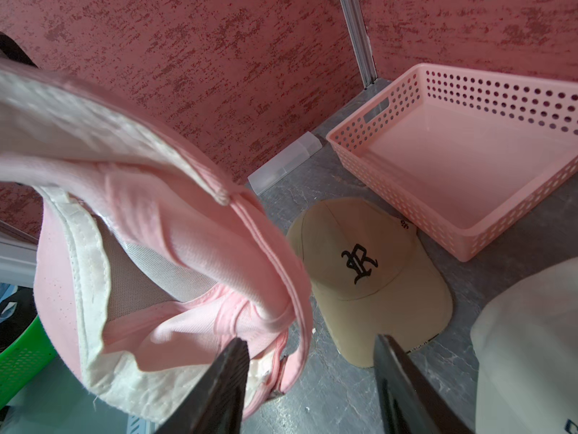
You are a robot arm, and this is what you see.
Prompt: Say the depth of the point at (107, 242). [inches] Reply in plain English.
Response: The photo places the point at (107, 242) at a depth of 7 inches.

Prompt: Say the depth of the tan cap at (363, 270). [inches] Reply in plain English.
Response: The photo places the tan cap at (363, 270) at a depth of 12 inches.

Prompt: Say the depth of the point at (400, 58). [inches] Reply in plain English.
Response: The photo places the point at (400, 58) at a depth of 24 inches.

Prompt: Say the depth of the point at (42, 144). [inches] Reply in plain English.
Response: The photo places the point at (42, 144) at a depth of 4 inches.

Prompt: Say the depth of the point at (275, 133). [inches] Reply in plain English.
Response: The photo places the point at (275, 133) at a depth of 30 inches.

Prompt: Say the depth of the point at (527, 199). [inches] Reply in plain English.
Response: The photo places the point at (527, 199) at a depth of 10 inches.

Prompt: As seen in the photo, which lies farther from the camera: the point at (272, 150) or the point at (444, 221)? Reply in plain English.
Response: Seen from the camera, of the point at (272, 150) and the point at (444, 221) the further one is the point at (272, 150).

